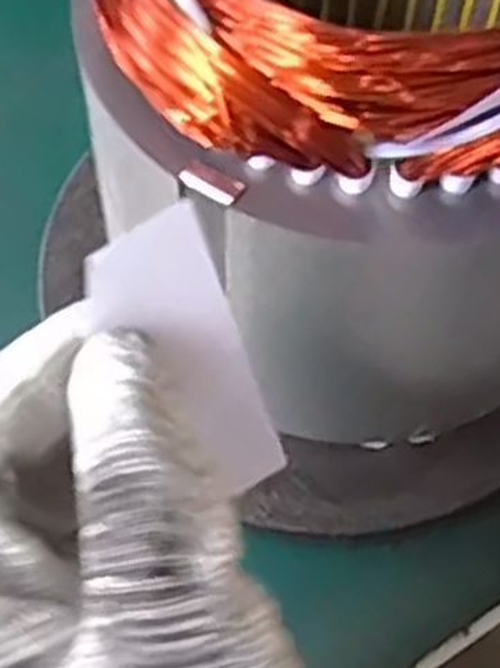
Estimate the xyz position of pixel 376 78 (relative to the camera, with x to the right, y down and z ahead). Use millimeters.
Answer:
(25, -52, 221)

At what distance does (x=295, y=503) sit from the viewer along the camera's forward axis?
343 millimetres

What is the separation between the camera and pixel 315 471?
0.351 metres

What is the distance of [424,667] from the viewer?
1.119ft

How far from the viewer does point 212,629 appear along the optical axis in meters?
0.165

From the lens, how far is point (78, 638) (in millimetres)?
174

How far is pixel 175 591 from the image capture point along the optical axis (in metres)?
0.167

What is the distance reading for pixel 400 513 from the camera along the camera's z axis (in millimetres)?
341

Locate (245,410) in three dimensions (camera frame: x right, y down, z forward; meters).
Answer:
(-0.001, 0.016, 0.223)

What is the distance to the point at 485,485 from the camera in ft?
1.146

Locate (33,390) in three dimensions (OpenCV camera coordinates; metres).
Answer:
(-0.039, 0.010, 0.191)

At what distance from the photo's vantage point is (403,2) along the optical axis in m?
0.337

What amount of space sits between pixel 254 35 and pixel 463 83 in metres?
0.044
